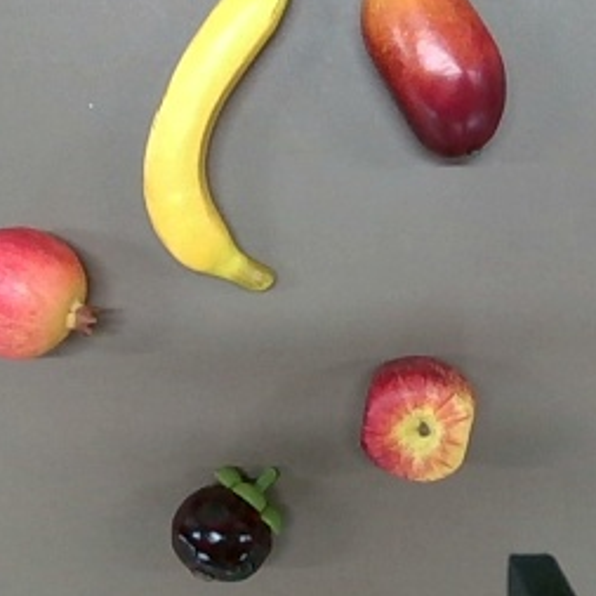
Query: From the camera's view, to catch the banana before it topples sideways into the apple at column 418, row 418, put the support on its right or left side?
Result: right
Query: Cropping in from just one edge, from which edge, top or bottom, would the apple survive longer than the banana?
Result: top
Query: Drag the apple horizontally toward the nearest side edge of the frame. Which of its sides is at the back, right or left?
Result: left
Query: If you pan a magnifier downward starting at the photo's top edge, which of the apple or the banana does it pass over first?
Result: the banana
